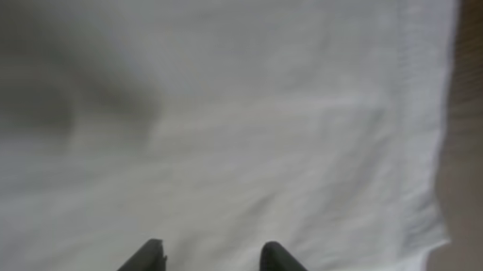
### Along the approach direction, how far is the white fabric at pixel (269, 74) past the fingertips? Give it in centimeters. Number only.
4.7

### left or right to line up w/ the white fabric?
right

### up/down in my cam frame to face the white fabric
up

